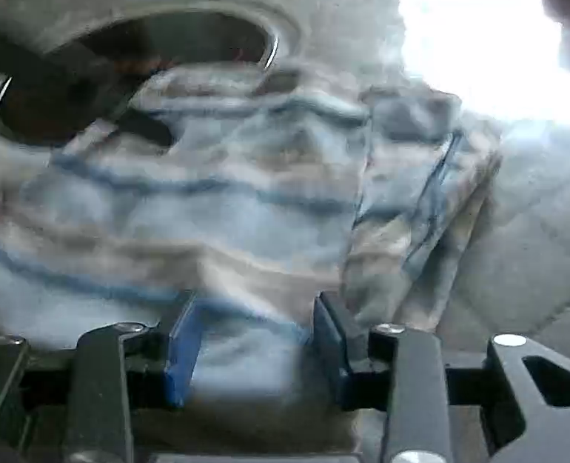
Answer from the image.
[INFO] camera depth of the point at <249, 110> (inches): 11.4
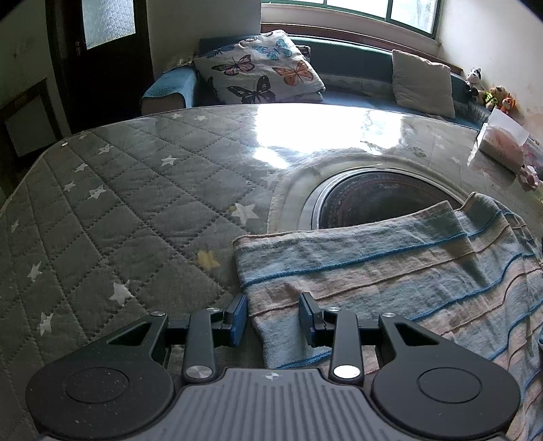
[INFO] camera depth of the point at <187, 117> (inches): 16.0
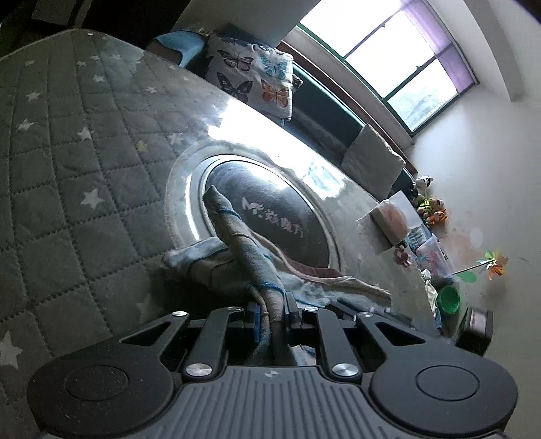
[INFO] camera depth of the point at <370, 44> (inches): 78.0
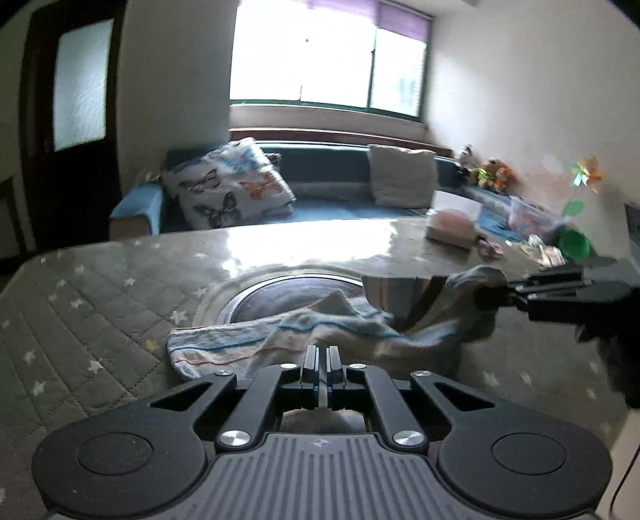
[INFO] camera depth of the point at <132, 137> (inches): 59.7
